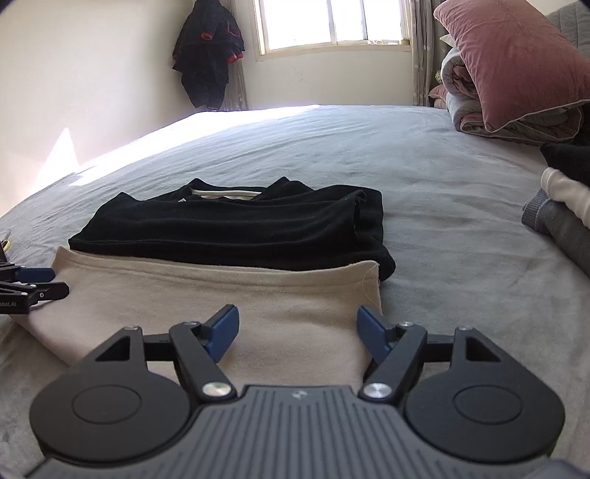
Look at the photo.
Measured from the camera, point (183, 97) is 2.14 m away.
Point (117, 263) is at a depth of 0.22 m.
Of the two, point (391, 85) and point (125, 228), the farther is point (391, 85).
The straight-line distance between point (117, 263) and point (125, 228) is 0.08 m.
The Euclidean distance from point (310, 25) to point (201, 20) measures 1.01 m.
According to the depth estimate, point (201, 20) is 1.72 m from the camera.
